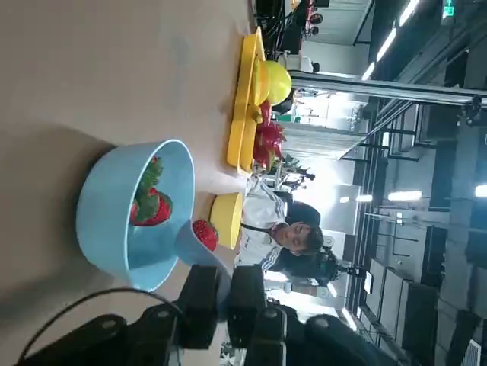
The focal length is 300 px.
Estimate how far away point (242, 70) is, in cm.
64.3
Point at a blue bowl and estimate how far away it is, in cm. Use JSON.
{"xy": [138, 255], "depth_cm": 25.5}
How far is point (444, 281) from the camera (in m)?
4.119
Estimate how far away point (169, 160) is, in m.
0.264
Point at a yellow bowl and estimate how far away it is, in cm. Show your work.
Position in the image: (225, 217)
Edges: (221, 244), (229, 193)
Apparent size = sqrt((229 - 221)^2 + (244 - 193)^2) = 52 px
Physical size ≈ 9.9 cm
Depth = focal length * physical size / apparent size = 300 * 9.9 / 52 = 57.1 cm
